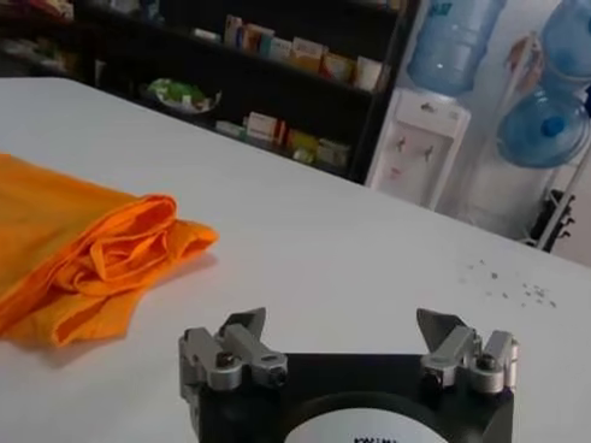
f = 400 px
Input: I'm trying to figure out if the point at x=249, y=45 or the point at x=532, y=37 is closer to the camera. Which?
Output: point at x=532, y=37
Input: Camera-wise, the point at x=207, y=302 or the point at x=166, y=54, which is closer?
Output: point at x=207, y=302
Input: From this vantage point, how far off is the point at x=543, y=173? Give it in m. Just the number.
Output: 1.66
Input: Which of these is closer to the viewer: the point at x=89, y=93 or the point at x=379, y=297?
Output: point at x=379, y=297
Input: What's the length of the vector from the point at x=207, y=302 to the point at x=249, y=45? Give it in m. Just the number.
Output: 1.82
